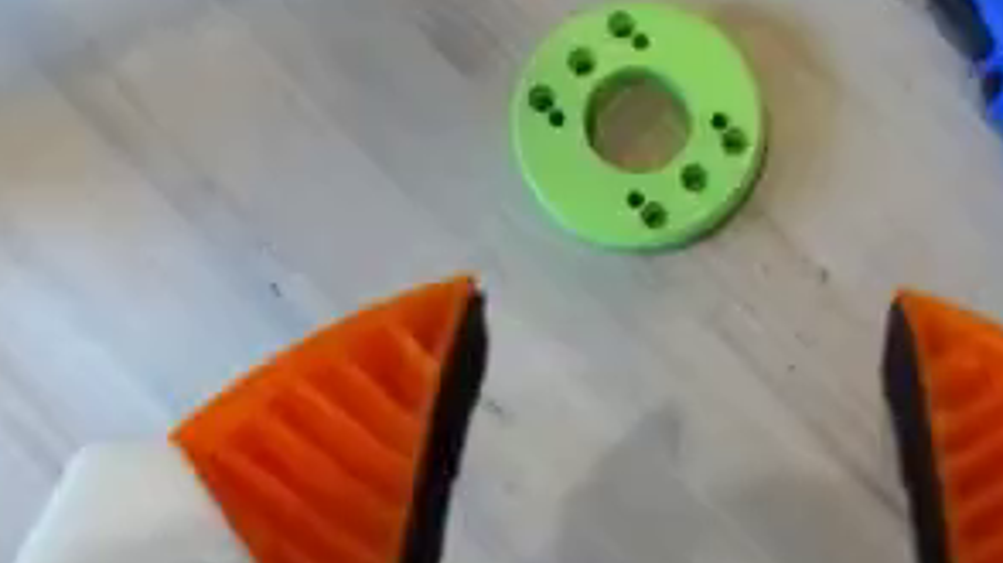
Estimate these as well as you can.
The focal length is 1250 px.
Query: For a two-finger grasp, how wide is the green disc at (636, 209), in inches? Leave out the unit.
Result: 3.4
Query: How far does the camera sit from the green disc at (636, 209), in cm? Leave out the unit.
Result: 43.2
